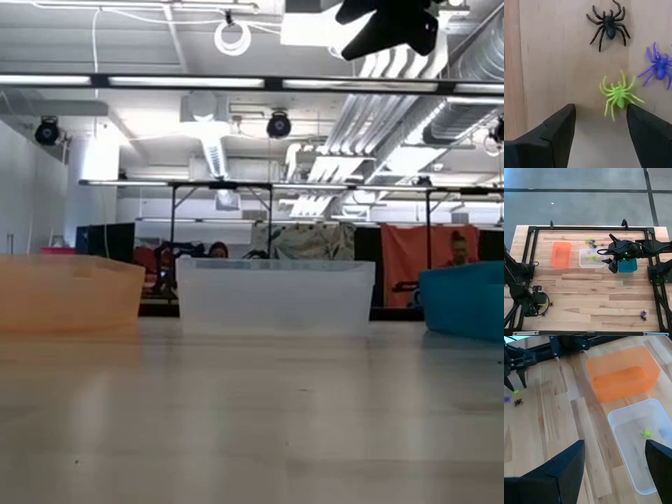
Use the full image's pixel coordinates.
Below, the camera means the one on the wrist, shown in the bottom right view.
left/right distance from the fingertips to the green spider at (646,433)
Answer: right: 3.9 inches
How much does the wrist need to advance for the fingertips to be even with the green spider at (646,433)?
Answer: 10.0 inches
